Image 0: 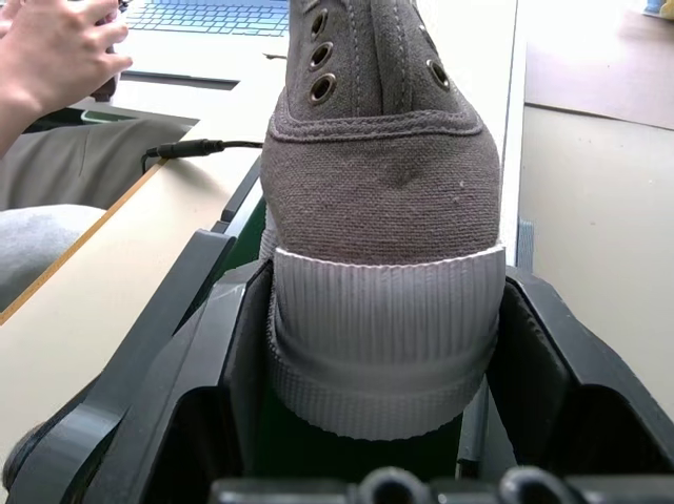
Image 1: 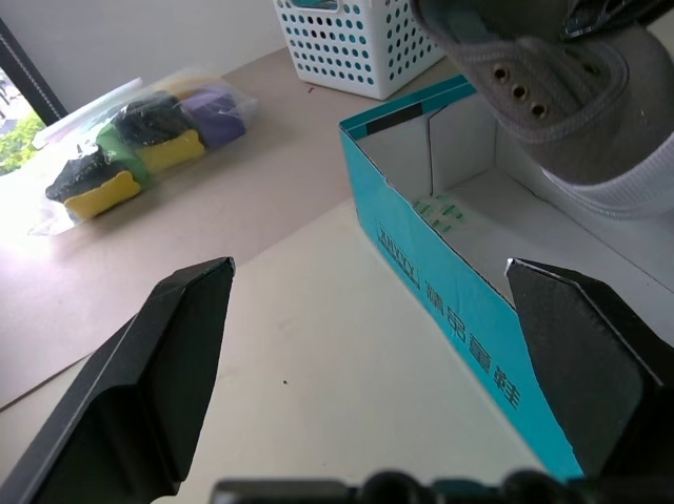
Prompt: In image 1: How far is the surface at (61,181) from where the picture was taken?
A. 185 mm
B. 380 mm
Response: B

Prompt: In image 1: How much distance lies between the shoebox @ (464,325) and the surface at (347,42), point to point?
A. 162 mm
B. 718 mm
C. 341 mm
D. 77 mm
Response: C

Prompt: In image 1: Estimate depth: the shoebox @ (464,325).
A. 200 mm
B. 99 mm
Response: A

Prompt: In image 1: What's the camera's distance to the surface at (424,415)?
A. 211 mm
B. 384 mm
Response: A

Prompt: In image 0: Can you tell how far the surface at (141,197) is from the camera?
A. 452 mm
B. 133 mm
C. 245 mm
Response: C

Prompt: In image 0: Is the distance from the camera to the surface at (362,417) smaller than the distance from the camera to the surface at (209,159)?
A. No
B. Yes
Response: B

